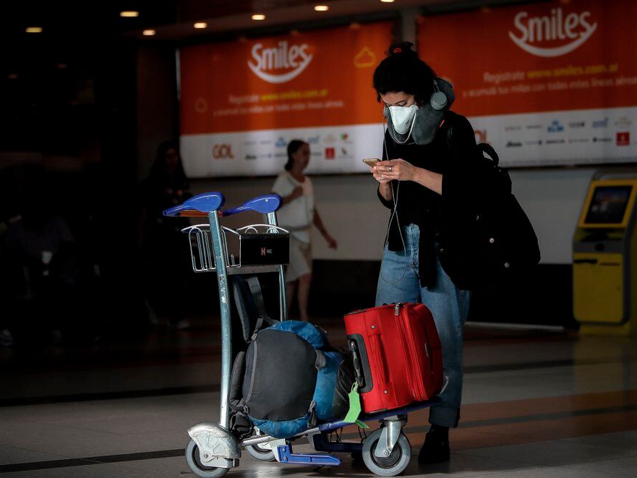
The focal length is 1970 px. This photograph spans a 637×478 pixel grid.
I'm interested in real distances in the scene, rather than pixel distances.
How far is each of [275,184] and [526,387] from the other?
22.1 ft

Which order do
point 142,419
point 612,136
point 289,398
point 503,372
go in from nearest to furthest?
point 289,398 < point 142,419 < point 503,372 < point 612,136

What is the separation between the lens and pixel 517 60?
764 inches

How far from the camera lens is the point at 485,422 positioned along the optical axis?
9677 millimetres

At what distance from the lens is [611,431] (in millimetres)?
9180

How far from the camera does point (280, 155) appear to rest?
22626mm

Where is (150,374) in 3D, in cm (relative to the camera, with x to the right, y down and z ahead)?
(-113, 91, 1322)

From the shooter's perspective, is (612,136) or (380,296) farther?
(612,136)

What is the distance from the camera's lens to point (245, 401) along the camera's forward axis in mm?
7288

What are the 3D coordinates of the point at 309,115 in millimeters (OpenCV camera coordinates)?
(-106, -1396, 22272)

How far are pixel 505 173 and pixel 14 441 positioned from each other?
264 cm

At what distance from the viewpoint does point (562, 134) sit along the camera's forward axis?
18796mm

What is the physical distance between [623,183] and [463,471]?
10.5 metres

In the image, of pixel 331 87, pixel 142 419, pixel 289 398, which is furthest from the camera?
pixel 331 87

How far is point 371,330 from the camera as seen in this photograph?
732cm

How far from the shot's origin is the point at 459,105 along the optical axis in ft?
66.0

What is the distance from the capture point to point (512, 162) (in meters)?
19.4

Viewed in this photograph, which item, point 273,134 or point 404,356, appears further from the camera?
point 273,134

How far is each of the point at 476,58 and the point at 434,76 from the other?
12122mm

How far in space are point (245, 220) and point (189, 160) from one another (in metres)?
1.34

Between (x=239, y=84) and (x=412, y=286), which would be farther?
(x=239, y=84)

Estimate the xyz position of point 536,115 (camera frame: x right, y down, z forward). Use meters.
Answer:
(2.12, -1.20, 19.15)

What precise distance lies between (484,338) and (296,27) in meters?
6.25
